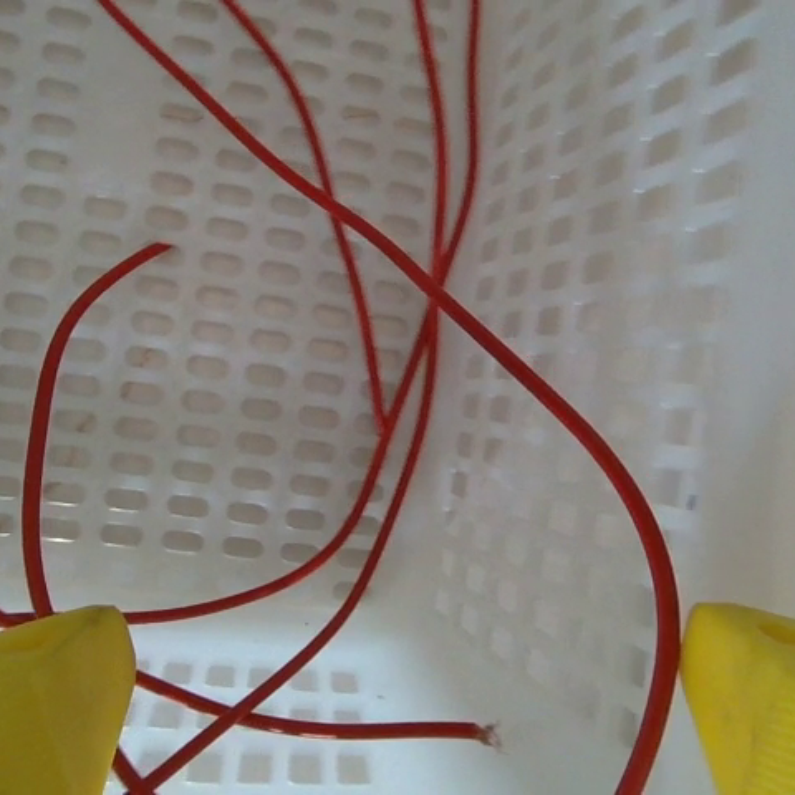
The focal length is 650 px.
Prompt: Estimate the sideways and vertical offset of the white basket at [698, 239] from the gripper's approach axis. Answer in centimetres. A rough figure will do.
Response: right by 5 centimetres, then up by 5 centimetres

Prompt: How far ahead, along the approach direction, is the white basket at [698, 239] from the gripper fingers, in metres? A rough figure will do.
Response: 0.04 metres

